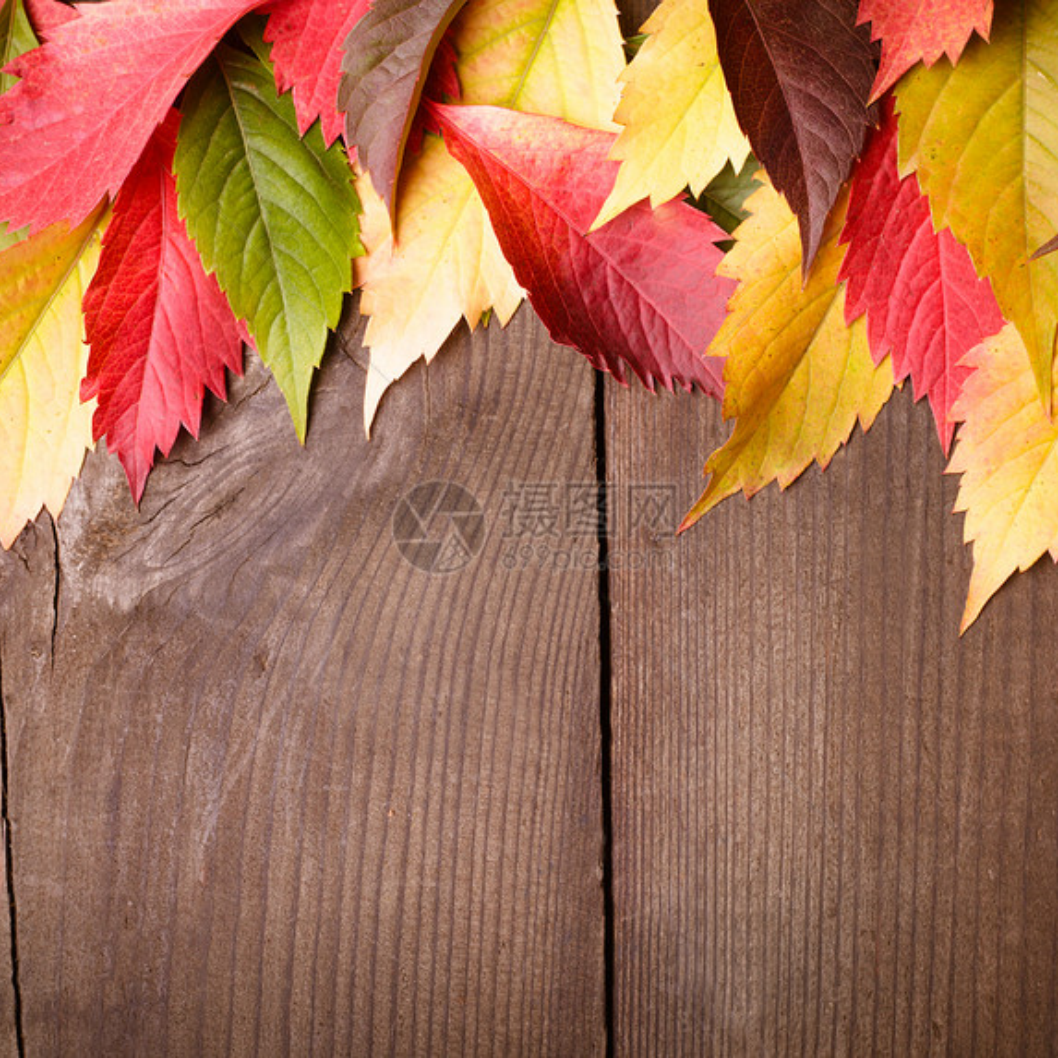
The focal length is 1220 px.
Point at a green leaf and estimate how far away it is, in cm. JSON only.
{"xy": [268, 215], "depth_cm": 26.7}
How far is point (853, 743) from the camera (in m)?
0.288
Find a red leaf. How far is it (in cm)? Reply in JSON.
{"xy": [152, 318], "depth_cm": 27.5}
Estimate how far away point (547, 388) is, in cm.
28.7
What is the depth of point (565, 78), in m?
0.266
